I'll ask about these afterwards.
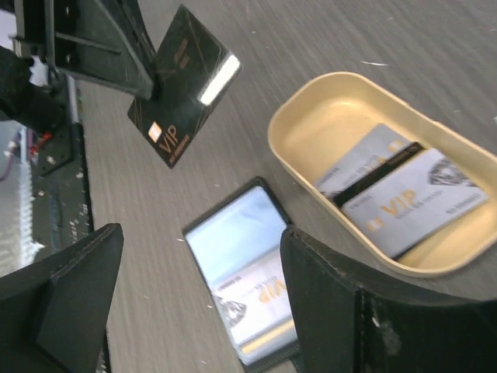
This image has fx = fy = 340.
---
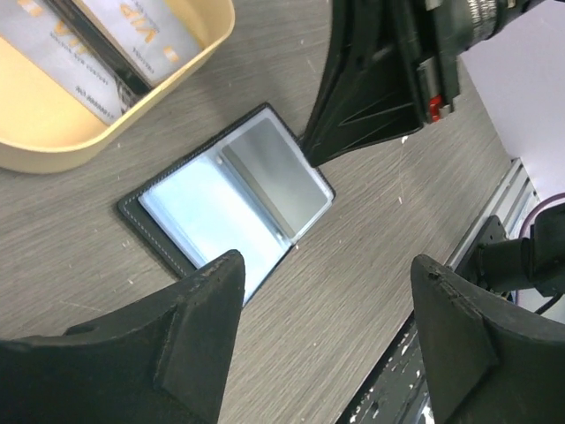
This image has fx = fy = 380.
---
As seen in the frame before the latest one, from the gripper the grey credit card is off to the right.
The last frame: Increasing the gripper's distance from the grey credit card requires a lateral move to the right.
